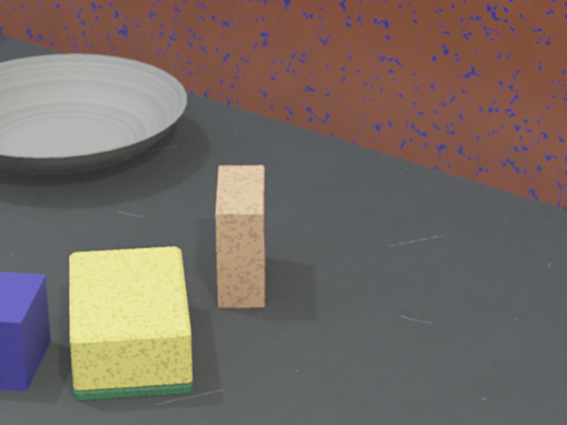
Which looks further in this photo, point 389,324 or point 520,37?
point 520,37

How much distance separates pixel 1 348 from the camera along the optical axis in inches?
38.40

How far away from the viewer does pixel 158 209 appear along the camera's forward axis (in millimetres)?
1187

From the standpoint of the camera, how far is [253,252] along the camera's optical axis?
1050 millimetres

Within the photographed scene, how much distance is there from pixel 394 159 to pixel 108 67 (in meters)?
0.24

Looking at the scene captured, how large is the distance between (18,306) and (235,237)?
0.14 metres

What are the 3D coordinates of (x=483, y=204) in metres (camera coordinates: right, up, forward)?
(0.137, 0.005, 1.190)

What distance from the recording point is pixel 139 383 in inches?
38.43

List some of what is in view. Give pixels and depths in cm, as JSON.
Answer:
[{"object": "sponge", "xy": [129, 324], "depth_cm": 97.3}]

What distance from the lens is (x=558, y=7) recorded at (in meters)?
1.28

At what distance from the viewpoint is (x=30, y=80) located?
52.30 inches

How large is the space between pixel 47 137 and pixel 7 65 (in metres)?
0.08

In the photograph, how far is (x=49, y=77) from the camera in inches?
52.46

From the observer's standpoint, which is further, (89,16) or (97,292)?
(89,16)

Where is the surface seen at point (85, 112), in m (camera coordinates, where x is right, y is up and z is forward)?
(-0.150, 0.076, 1.318)

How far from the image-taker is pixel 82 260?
3.408 feet

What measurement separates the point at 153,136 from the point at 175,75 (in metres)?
0.35
